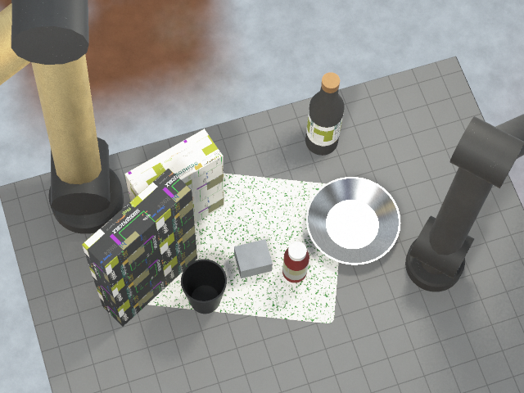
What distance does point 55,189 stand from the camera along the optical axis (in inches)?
79.04

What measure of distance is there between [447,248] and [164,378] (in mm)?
520

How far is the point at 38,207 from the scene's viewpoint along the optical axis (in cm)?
214.7

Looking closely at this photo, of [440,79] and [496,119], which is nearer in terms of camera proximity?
[440,79]

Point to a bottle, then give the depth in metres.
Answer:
[325,117], 2.064 metres

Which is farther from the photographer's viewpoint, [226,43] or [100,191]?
[226,43]

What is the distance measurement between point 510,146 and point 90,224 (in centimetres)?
75.8

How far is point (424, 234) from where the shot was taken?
2004 mm

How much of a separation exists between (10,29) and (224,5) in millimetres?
1732

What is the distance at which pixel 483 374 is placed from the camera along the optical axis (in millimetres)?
2046

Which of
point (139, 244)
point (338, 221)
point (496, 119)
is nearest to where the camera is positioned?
point (139, 244)

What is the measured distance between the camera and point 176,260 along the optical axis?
6.663 feet

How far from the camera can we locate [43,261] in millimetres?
2108

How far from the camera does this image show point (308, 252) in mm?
2044

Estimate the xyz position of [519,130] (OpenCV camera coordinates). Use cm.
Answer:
(39.1, -10.0, 183.7)

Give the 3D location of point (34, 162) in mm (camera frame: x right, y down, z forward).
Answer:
(-573, -86, 3052)

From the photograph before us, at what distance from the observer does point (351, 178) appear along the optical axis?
7.073 ft

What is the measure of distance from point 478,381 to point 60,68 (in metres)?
0.899
